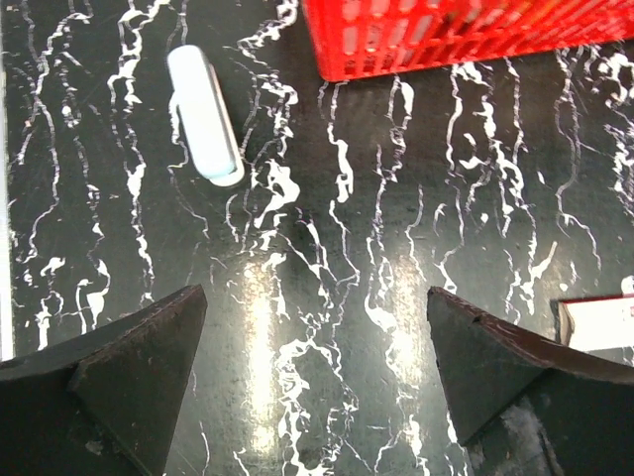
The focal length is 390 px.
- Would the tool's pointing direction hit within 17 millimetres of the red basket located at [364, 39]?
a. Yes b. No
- b
